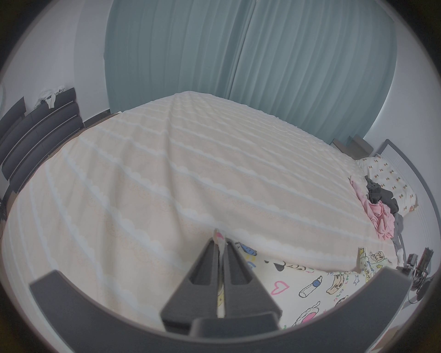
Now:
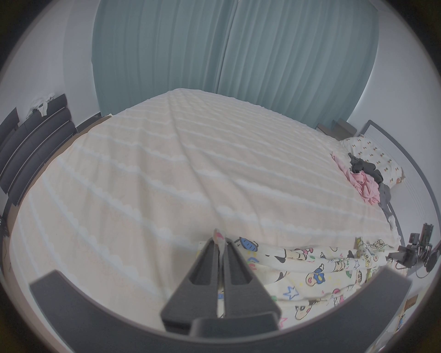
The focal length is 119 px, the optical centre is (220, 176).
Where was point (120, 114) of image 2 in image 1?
[119, 115]
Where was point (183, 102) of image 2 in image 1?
[188, 107]
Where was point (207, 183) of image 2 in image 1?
[192, 232]
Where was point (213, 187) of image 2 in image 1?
[199, 240]
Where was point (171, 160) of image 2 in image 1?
[151, 189]
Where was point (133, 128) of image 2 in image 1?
[121, 136]
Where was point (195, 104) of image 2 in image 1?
[201, 110]
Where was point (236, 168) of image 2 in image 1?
[237, 207]
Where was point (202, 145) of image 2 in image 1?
[197, 168]
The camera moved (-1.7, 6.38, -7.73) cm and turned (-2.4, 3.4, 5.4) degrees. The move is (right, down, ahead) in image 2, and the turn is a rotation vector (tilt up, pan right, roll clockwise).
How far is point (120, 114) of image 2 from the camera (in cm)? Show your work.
Same point in image 1: (119, 115)
Lens distortion: too large to triangulate
Depth by eye ≈ 40.5 cm
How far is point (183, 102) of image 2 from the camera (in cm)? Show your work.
Same point in image 1: (188, 107)
Lens distortion: too large to triangulate
Depth by eye ≈ 57.9 cm
